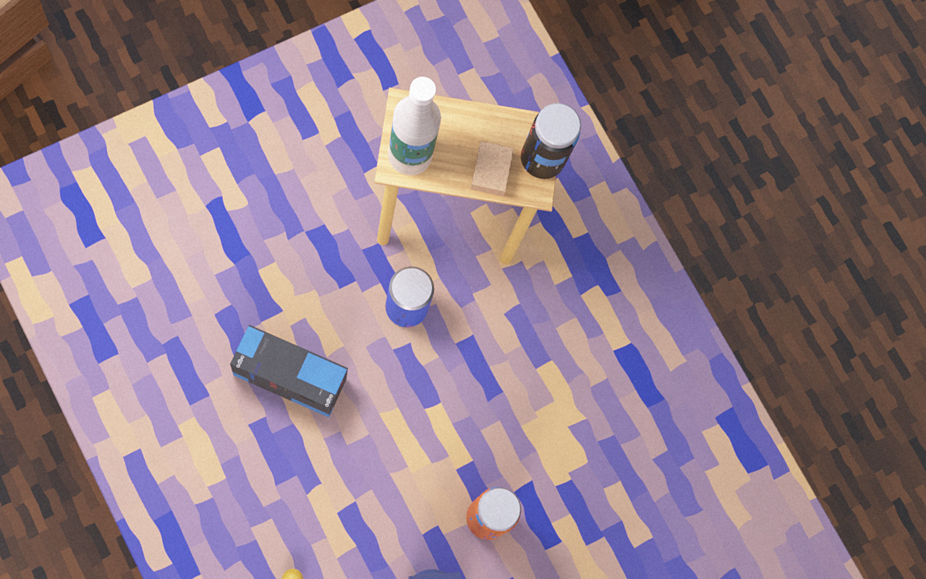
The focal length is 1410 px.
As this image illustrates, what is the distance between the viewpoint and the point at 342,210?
2.19 metres

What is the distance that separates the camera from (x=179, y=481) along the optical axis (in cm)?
206.6

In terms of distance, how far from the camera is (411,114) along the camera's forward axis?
1.73 meters

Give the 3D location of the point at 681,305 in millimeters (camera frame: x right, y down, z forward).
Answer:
(343, 24, 2213)

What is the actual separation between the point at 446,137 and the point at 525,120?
0.11 meters

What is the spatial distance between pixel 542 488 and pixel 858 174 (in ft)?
4.46

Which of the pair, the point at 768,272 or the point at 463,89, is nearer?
the point at 463,89

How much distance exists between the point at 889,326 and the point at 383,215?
1.44m

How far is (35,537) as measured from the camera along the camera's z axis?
8.976ft

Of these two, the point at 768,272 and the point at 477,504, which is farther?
the point at 768,272

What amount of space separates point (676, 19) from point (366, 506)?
1.54m

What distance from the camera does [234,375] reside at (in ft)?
6.91

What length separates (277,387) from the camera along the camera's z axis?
204.8cm

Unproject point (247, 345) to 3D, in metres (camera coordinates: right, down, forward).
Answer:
(-0.312, 0.081, 2.035)

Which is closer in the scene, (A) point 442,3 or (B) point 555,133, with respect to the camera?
(B) point 555,133

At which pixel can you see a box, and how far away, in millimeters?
(289,370), 2032 millimeters

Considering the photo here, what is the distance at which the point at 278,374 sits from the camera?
2030 mm

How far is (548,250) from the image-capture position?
221.3cm
